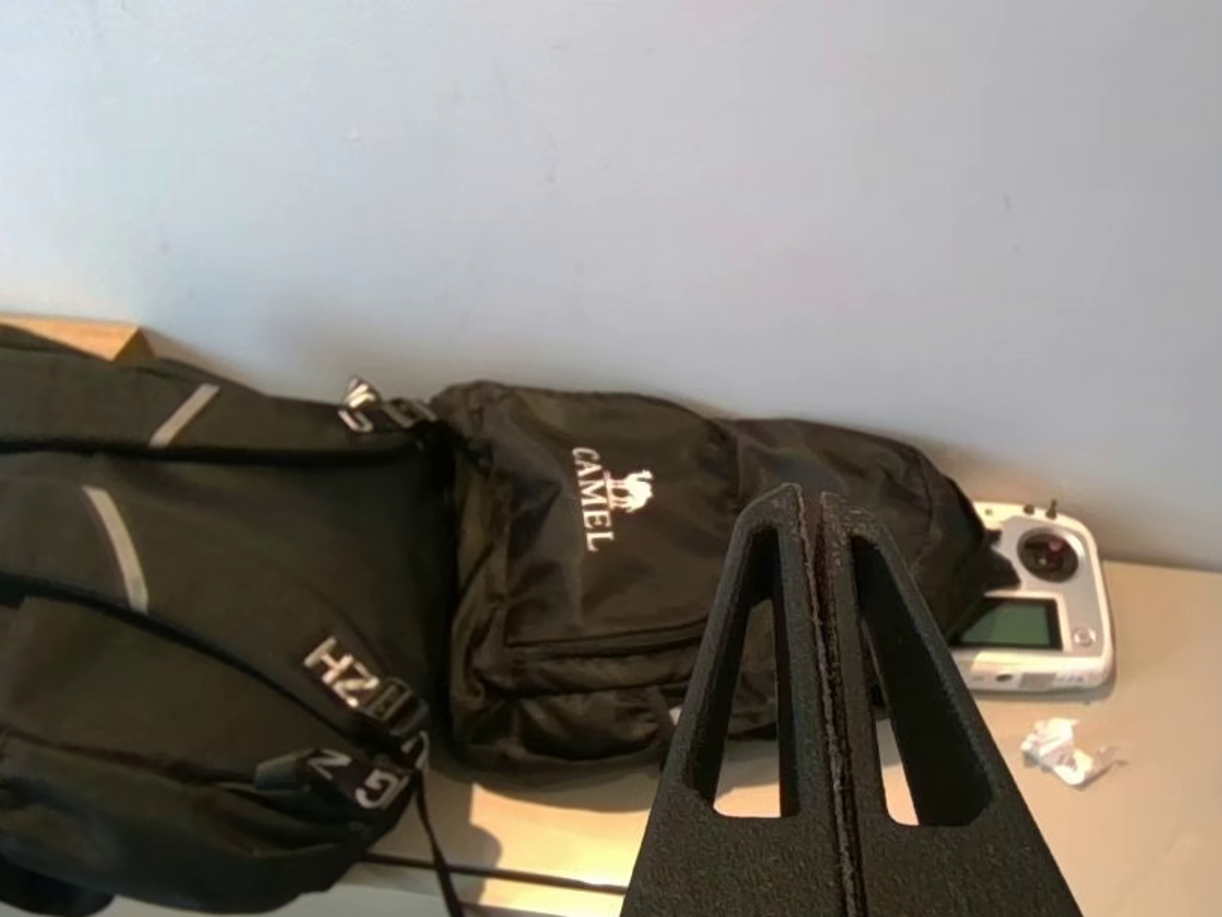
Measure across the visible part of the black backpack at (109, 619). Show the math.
True size ≈ 30.5 cm
Opposite edges: (109, 365), (109, 899)
Size in pixels = 899 − 365 = 534 px
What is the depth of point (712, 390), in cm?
73.8
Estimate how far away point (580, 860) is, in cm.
62.0
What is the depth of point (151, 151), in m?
0.639
